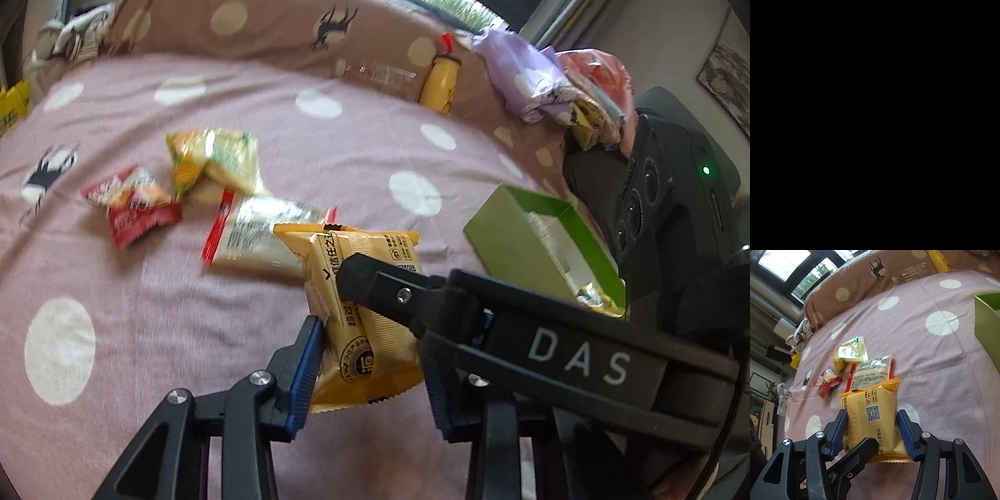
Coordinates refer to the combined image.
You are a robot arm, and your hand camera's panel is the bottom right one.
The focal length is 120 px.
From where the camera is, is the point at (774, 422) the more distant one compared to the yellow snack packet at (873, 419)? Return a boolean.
true
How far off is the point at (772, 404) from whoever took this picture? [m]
1.420
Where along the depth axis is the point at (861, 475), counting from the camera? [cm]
12.7
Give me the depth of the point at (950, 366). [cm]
14.1
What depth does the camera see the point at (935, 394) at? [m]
0.137
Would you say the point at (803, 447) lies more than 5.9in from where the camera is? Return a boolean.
false
